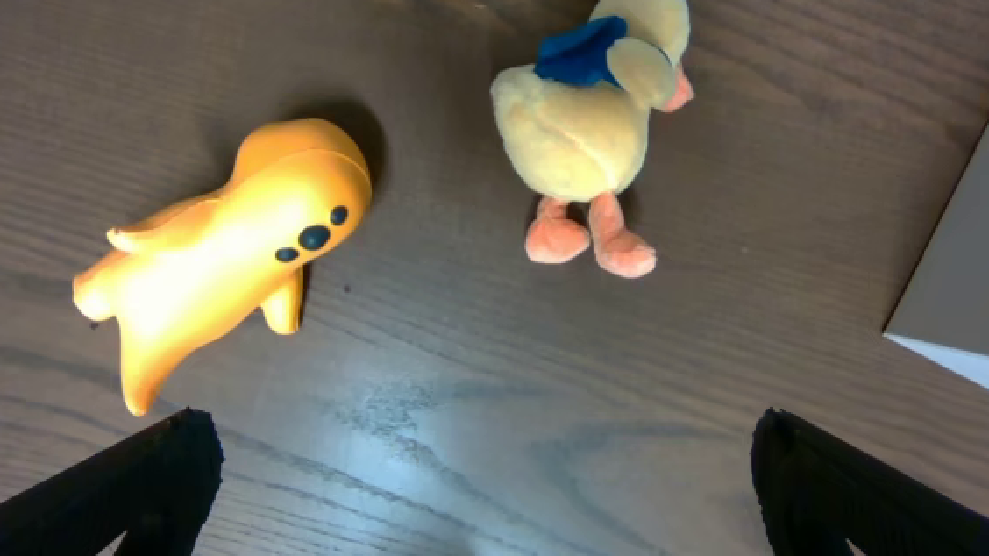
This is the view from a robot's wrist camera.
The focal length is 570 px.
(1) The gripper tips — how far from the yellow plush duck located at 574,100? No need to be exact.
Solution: About 18 centimeters.
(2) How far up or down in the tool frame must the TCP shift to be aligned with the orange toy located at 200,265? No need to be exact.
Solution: 4 centimeters down.
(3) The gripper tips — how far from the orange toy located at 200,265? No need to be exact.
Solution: About 19 centimeters.
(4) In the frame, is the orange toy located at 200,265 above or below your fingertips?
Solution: Above.
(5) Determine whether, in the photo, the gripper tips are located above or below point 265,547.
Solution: Above.
